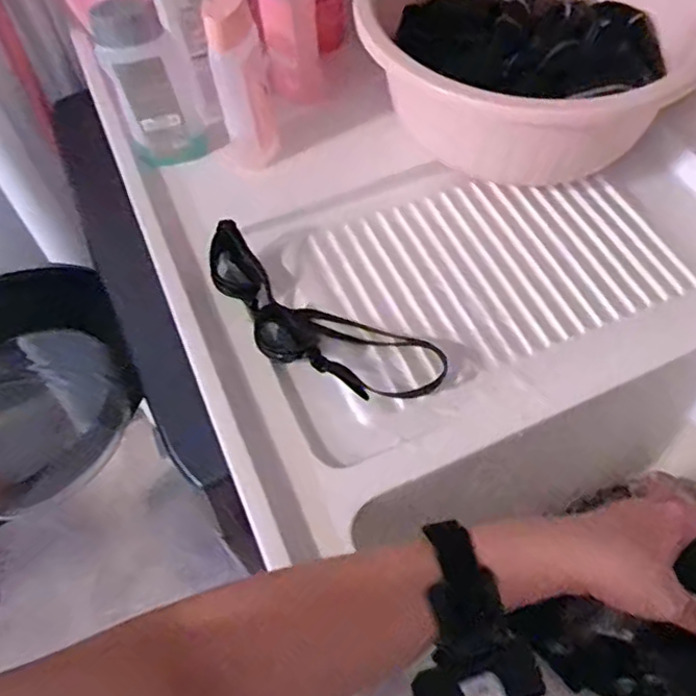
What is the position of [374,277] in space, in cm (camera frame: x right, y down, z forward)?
(2.5, -6.5, 60.6)

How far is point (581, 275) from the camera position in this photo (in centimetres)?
61.1

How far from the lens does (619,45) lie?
25.33 inches

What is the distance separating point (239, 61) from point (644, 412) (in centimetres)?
47.8

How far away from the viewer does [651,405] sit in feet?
1.916

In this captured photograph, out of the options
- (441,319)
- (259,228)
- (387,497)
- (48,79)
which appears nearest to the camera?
(387,497)

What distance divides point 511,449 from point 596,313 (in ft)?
0.535

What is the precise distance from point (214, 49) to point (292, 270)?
0.652ft

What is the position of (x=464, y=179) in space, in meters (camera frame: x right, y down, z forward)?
(0.123, -0.178, 0.688)

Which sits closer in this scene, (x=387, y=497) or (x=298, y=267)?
(x=387, y=497)

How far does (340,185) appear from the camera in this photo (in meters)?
0.708

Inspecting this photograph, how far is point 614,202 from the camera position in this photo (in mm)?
652

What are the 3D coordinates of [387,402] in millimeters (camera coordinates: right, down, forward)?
(32, 45, 536)

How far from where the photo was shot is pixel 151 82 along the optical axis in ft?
1.983

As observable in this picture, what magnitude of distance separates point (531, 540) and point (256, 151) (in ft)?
1.543

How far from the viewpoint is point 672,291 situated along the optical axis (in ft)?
1.941

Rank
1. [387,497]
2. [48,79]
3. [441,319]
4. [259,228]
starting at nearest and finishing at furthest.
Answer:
[387,497]
[441,319]
[259,228]
[48,79]

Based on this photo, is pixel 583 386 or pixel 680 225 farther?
pixel 680 225

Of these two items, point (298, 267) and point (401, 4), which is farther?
point (401, 4)

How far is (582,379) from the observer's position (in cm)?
53.2

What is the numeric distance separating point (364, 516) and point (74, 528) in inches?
47.18

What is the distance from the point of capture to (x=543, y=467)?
54.8 centimetres

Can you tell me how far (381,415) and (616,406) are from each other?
199 mm
